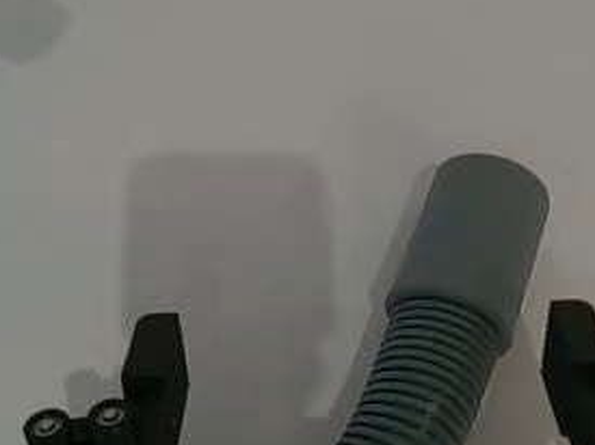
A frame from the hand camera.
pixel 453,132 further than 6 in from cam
Yes

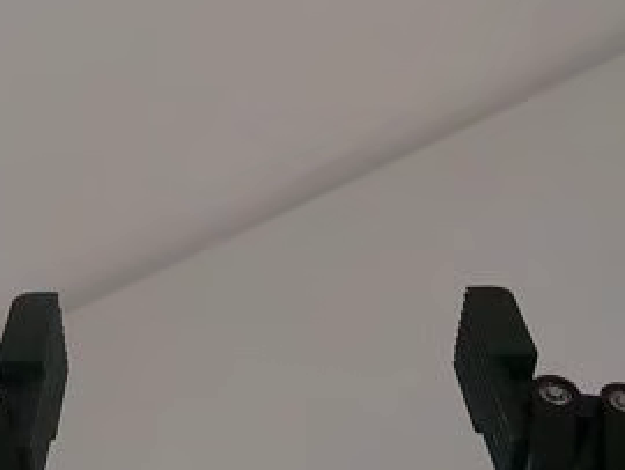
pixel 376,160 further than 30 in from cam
No

